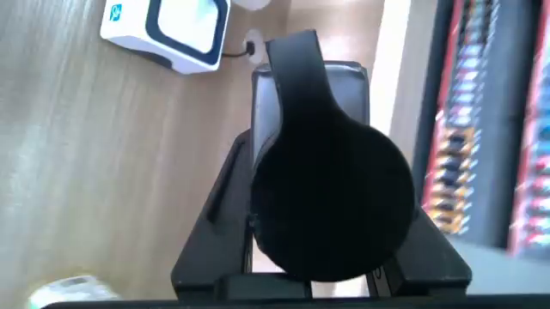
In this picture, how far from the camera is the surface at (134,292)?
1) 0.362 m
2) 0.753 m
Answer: 1) 0.362 m
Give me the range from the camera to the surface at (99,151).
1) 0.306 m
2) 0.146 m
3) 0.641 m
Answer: 1) 0.306 m
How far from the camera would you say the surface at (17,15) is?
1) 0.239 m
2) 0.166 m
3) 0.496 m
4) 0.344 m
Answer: 1) 0.239 m
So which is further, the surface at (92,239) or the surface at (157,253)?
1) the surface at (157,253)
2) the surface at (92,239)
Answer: 1) the surface at (157,253)
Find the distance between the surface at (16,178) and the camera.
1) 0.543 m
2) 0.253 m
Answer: 2) 0.253 m
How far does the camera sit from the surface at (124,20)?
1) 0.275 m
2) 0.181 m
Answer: 1) 0.275 m
